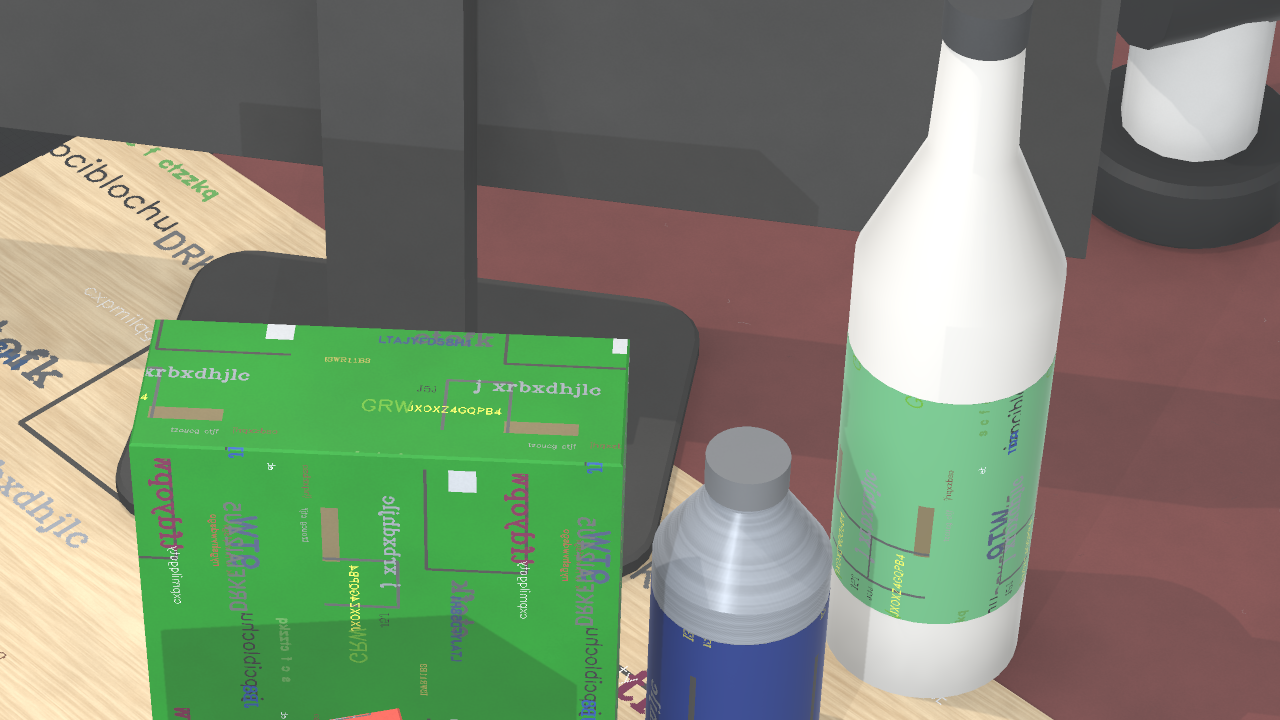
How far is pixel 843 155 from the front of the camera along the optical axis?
1.378 metres

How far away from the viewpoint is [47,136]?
318.4cm

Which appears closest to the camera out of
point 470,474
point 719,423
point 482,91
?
point 470,474

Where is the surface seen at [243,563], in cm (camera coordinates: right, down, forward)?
(-13.3, 6.8, 121.5)

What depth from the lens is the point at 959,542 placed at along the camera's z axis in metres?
1.338

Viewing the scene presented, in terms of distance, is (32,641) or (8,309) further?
(8,309)

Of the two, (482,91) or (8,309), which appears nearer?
(482,91)

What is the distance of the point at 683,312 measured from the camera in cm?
154.9

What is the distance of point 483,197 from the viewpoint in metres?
1.621

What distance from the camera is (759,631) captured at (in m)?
1.279

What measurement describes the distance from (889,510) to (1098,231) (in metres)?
0.321

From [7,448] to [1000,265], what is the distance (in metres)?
0.448

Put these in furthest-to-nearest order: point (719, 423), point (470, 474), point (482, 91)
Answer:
1. point (719, 423)
2. point (482, 91)
3. point (470, 474)

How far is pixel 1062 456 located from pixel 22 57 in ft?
1.483

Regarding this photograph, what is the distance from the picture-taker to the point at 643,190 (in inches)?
55.27

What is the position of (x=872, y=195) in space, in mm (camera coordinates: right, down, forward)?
(89, -63, 1388)

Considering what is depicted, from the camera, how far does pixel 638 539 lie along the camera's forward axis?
4.722 ft

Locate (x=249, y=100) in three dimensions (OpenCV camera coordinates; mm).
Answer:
(-151, -101, 1407)

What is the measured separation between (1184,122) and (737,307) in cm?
21.2

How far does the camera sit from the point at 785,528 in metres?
1.274

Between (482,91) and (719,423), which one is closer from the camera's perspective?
(482,91)

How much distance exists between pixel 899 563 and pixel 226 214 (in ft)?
1.324

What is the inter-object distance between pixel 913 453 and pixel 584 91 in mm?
192
